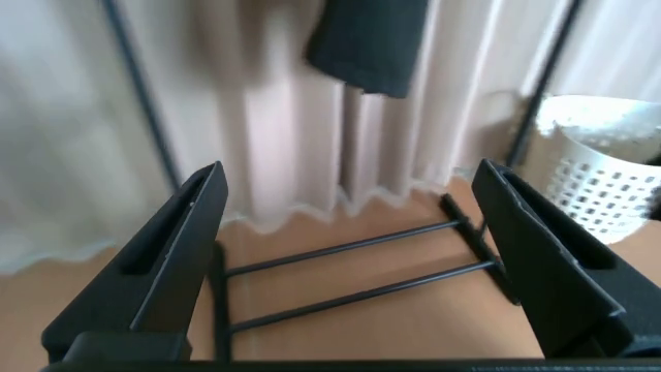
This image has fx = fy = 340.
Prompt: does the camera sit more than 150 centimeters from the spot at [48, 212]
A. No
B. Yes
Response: A

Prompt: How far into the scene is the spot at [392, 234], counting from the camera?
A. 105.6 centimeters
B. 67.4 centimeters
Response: A

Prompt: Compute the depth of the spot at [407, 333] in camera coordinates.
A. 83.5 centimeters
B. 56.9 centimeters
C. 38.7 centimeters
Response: A

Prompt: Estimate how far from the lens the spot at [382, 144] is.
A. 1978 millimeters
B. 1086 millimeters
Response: B

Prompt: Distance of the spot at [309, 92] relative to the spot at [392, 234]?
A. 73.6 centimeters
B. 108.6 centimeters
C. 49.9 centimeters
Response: C

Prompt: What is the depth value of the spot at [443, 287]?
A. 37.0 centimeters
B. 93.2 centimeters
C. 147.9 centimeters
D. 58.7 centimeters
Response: B

